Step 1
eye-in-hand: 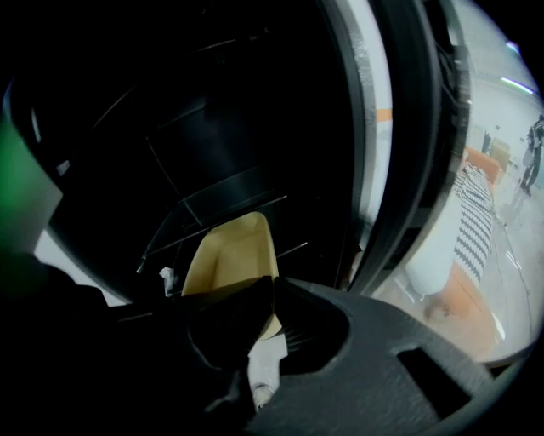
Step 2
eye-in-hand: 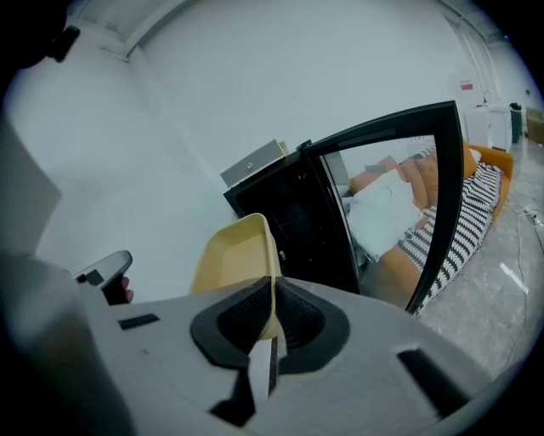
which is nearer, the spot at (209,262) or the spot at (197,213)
spot at (209,262)
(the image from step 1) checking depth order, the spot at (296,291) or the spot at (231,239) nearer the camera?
spot at (296,291)
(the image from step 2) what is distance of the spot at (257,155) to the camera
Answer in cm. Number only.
41.1
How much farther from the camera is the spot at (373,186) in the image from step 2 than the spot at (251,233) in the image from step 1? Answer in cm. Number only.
33.3
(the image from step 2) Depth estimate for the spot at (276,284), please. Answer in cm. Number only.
9.5
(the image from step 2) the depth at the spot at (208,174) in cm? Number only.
76.3
